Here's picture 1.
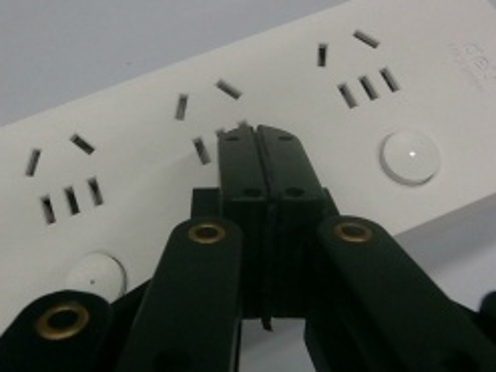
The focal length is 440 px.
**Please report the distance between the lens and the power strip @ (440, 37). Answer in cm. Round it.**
13 cm

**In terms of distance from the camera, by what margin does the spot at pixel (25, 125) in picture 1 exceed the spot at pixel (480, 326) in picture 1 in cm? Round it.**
5 cm

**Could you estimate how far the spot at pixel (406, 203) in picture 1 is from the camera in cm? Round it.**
11 cm

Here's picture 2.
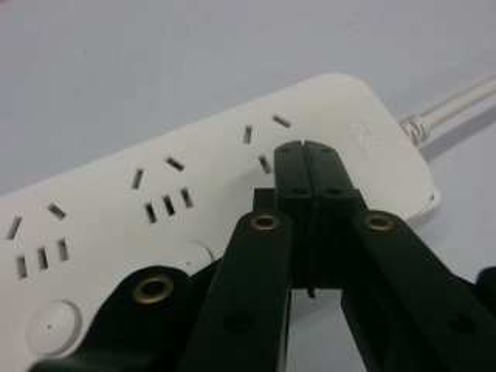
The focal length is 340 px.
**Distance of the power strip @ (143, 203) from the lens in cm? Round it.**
12 cm

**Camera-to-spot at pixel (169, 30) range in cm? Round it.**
20 cm

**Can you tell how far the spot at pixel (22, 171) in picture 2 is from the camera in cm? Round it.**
16 cm

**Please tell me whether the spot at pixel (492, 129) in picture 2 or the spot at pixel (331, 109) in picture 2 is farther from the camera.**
The spot at pixel (492, 129) in picture 2

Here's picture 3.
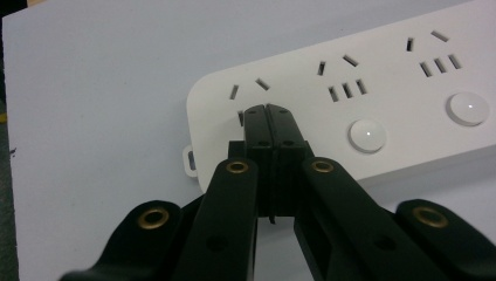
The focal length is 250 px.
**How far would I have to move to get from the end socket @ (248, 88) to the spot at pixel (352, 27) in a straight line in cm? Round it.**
9 cm

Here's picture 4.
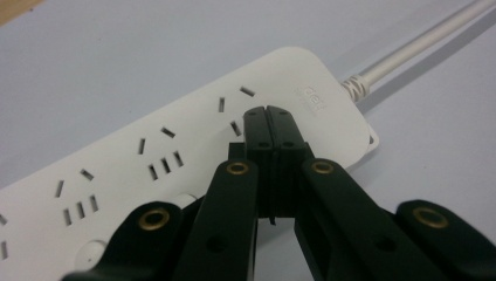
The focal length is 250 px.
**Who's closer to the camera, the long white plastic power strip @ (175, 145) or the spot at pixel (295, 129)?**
The spot at pixel (295, 129)

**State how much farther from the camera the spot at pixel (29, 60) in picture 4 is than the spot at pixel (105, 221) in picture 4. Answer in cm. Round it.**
8 cm

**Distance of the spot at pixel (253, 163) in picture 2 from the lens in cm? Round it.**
12 cm

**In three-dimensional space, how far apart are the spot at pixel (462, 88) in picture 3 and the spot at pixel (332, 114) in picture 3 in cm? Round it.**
6 cm

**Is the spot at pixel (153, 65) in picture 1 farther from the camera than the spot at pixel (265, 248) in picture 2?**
Yes

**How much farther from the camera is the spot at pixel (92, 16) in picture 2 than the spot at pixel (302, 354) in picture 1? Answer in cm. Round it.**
9 cm

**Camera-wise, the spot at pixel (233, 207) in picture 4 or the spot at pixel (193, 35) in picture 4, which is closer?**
The spot at pixel (233, 207) in picture 4

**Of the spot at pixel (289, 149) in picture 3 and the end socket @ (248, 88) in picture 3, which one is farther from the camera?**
The end socket @ (248, 88) in picture 3

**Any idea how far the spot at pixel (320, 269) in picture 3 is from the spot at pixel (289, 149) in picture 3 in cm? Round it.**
3 cm

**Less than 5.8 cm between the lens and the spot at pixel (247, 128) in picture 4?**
No

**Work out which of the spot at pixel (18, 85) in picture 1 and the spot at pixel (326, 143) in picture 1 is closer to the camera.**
The spot at pixel (326, 143) in picture 1

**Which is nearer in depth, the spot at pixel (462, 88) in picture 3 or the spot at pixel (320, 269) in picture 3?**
The spot at pixel (320, 269) in picture 3

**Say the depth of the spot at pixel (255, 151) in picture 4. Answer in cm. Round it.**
8 cm

